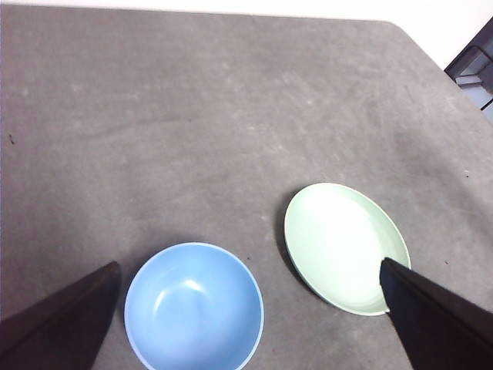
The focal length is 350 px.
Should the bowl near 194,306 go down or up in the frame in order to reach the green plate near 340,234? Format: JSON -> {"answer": "up"}
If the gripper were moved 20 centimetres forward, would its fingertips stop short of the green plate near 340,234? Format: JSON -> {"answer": true}
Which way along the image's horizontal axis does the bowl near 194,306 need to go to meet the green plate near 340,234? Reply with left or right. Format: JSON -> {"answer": "right"}
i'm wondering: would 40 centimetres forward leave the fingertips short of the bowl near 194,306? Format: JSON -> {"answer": false}
